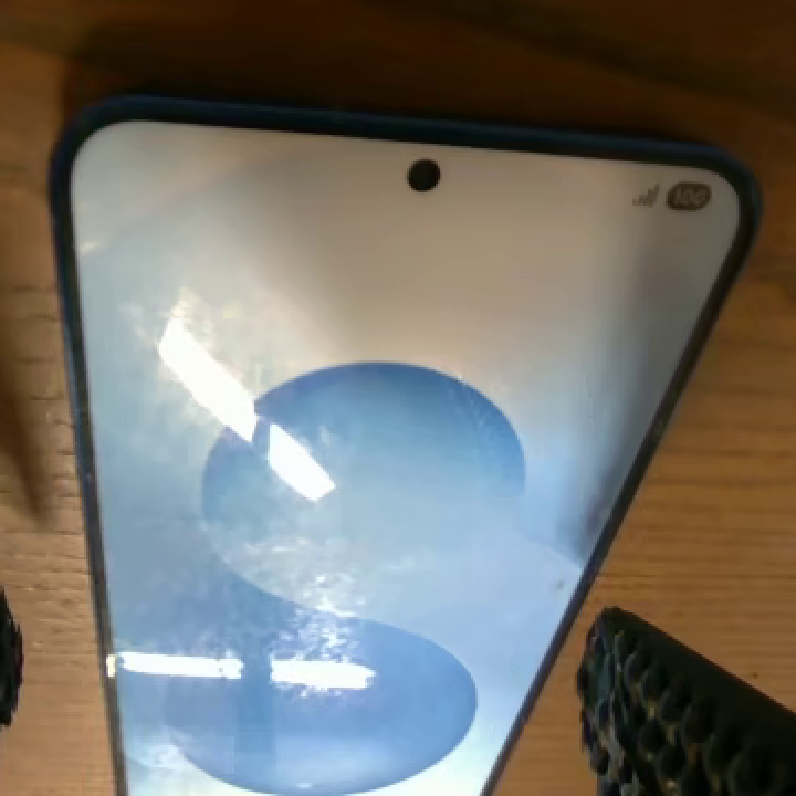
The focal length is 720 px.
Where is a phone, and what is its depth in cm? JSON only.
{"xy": [394, 301], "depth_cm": 8.0}
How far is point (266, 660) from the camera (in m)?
0.117
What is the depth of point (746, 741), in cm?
6.7
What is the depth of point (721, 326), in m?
0.093
